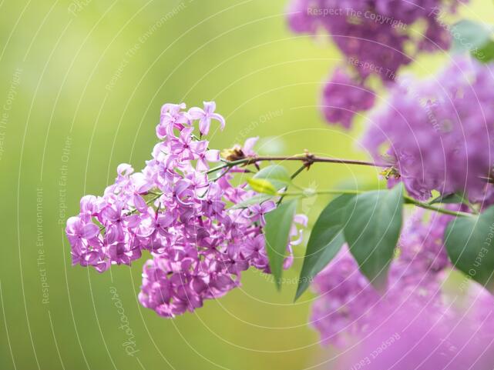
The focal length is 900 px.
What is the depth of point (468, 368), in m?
0.655
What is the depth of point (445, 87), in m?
0.477
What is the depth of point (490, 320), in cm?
61.3
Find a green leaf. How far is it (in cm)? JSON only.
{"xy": [374, 231], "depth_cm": 48.2}
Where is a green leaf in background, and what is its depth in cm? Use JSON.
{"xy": [324, 241], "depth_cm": 50.7}
